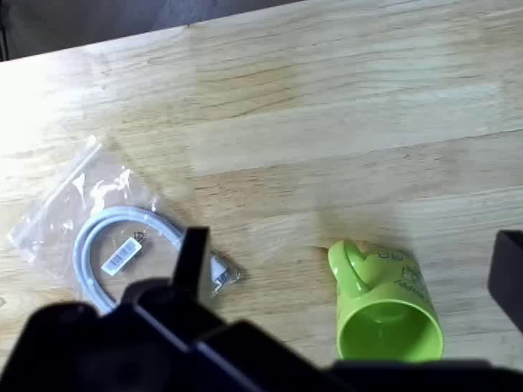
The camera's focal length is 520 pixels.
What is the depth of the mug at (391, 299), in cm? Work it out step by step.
Physical size ≈ 7.8 cm
Edges: (336, 305), (429, 296)
Size in pixels = √((429 - 336)² + (305 - 296)²) = 93 px
Distance = focal length · physical size / size in pixels = 520 · 7.8 / 93 = 43.6 cm
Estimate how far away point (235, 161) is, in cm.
49.5
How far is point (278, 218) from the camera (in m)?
0.508
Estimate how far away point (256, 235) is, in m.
0.518
